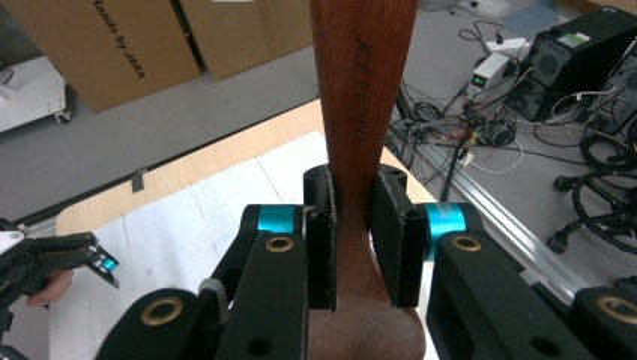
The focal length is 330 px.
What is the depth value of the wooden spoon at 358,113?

8.2 cm

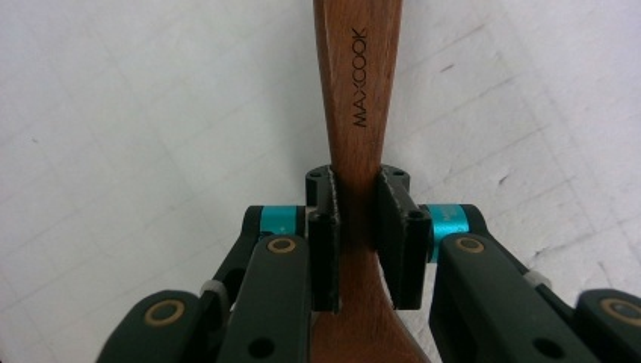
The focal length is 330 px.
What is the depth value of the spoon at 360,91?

8.1 cm

